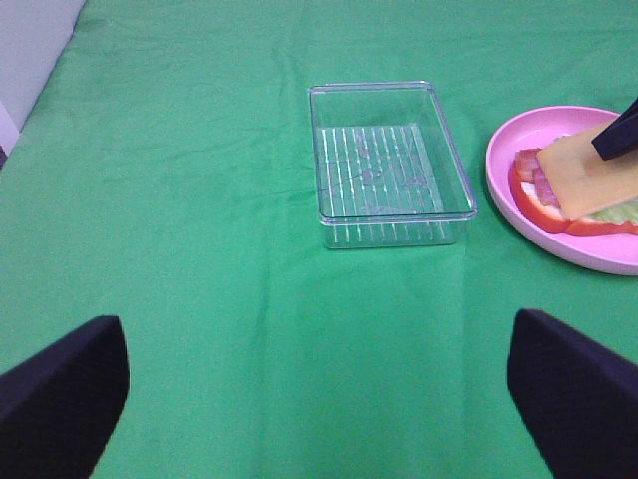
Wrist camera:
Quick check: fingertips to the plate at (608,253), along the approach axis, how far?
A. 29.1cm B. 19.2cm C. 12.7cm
A. 29.1cm
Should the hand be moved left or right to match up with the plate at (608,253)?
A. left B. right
B. right
